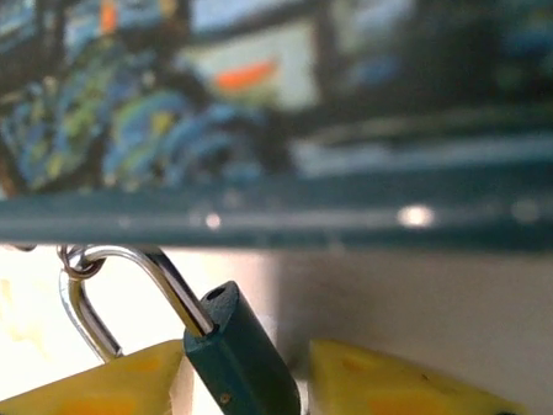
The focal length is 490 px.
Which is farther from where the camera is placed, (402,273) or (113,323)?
(113,323)

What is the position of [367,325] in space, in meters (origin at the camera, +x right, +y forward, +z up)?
(0.018, 0.096, -0.023)

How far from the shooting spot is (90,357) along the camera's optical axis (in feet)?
0.477

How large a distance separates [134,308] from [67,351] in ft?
0.118

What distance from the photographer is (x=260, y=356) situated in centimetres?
8.7

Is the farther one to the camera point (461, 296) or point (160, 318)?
point (160, 318)

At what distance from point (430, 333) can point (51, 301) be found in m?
0.124

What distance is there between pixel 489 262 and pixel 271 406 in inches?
1.77

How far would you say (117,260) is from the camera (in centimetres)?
14.1

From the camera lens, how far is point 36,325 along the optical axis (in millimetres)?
163

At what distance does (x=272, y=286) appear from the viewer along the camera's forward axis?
0.358 ft

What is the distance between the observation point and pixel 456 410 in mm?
68

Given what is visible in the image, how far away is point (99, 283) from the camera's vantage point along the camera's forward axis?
0.144m

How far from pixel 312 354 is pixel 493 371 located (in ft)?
0.098

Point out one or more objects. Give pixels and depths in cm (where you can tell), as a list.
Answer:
- padlock (246, 379): 8.3 cm
- painted tin (224, 64)

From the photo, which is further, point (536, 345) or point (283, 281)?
point (283, 281)

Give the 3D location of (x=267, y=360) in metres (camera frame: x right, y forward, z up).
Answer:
(-0.002, 0.088, -0.027)

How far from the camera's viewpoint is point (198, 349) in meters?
0.082
